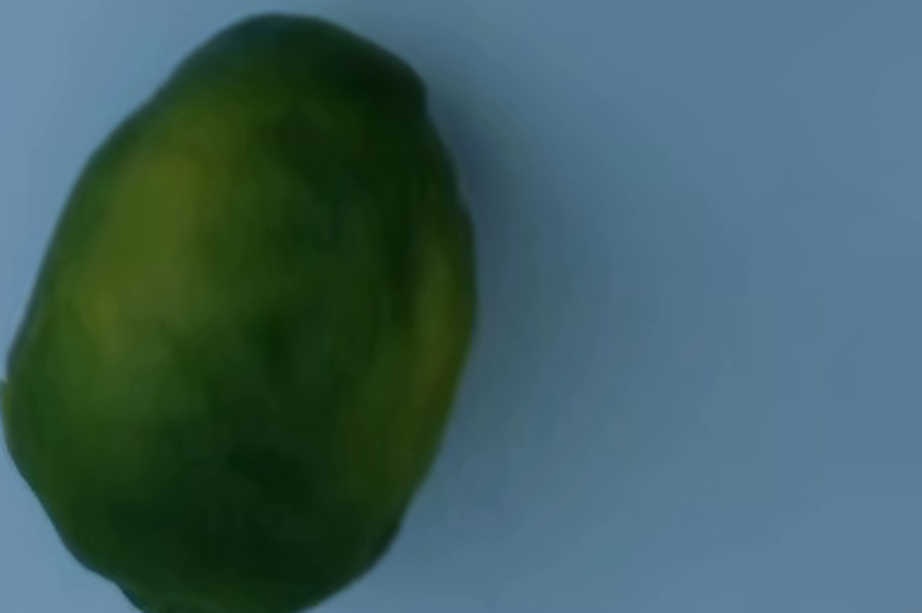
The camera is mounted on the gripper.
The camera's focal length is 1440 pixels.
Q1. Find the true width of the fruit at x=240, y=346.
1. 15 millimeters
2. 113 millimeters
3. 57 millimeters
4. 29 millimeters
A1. 3

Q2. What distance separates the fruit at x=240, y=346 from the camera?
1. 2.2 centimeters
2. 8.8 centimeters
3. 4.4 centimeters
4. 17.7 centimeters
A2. 4

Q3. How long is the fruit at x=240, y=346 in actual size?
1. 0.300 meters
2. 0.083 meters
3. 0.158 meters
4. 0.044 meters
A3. 2

